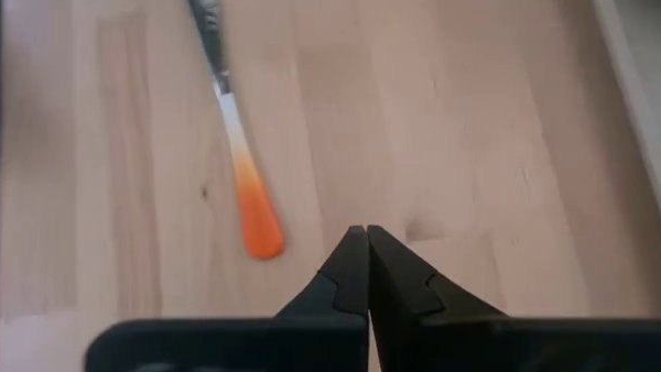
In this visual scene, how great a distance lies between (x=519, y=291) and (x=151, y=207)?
0.214 metres

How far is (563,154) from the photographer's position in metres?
0.212

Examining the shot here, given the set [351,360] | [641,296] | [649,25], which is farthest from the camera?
[649,25]

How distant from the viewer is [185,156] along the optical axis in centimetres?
21.1

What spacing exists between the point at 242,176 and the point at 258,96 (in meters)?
0.051

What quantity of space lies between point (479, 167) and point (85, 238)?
0.232m

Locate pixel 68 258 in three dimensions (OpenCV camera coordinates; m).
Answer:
(-0.148, 0.041, 0.199)

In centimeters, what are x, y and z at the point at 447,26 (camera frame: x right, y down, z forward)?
(7.5, -10.3, 22.9)

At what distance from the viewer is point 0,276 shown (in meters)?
0.198

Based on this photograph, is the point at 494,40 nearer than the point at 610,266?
No

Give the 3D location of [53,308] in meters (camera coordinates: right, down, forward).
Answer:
(-0.153, 0.068, 0.194)

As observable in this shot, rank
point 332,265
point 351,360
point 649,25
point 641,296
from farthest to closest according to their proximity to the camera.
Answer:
point 649,25, point 641,296, point 332,265, point 351,360

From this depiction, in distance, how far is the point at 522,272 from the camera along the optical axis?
0.198m

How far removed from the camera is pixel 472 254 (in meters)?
0.200

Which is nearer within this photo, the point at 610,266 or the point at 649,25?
the point at 610,266

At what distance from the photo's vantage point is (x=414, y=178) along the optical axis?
0.209m

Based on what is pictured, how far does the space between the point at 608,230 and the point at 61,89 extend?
1.115 feet

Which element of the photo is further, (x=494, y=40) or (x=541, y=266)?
(x=494, y=40)

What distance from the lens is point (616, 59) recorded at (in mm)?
200

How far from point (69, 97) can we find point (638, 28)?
361mm

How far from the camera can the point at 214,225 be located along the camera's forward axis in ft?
0.667

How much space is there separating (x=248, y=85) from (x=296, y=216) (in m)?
0.087

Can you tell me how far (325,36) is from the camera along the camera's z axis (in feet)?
0.746
